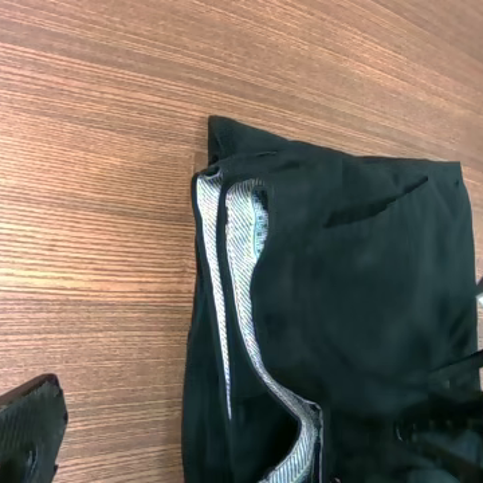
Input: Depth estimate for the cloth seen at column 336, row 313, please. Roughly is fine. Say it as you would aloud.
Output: thirty-two centimetres
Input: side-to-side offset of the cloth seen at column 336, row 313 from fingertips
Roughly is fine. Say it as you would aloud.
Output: four centimetres to the right
